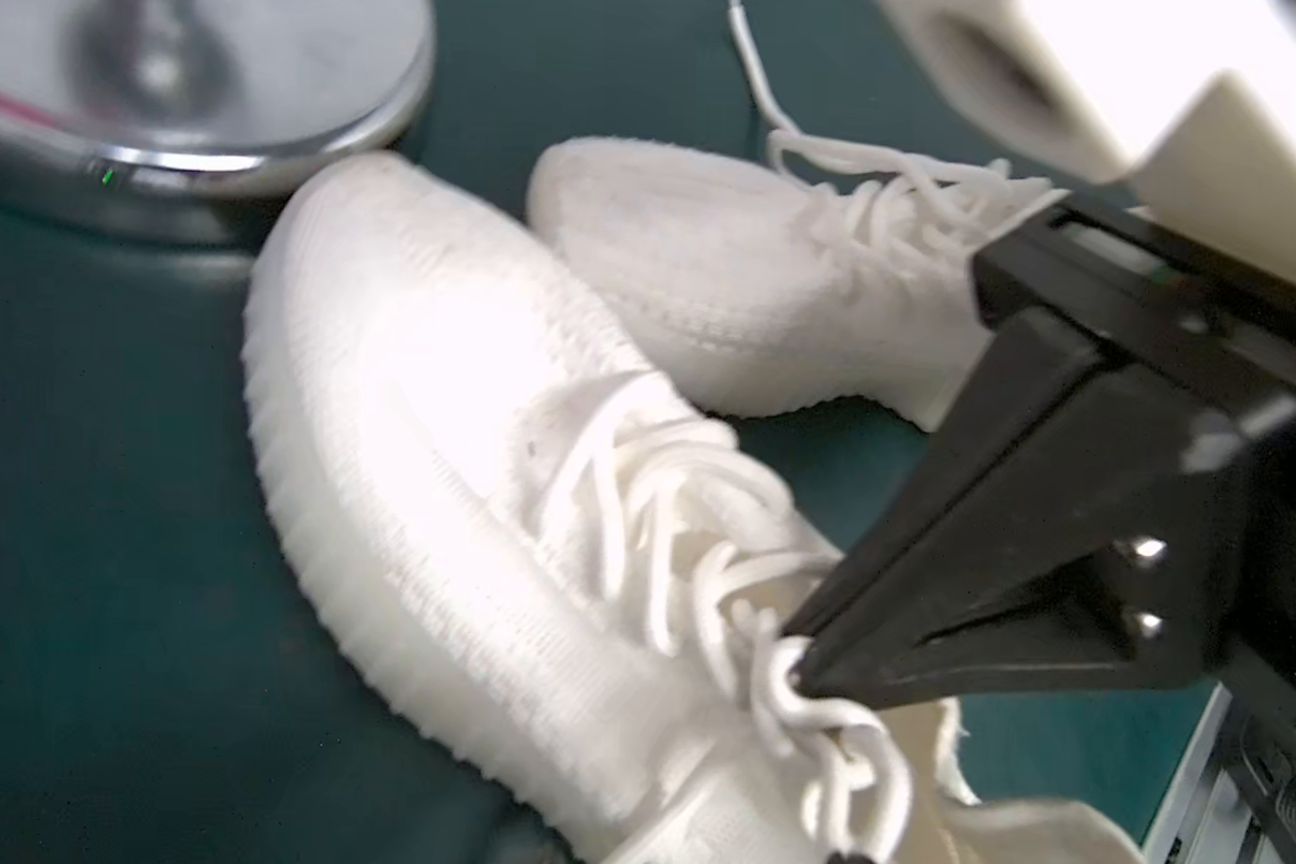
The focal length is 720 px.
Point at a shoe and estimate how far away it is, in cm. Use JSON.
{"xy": [546, 551], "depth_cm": 14.9}
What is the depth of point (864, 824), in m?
0.129
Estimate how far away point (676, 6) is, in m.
0.318
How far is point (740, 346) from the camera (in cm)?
21.7
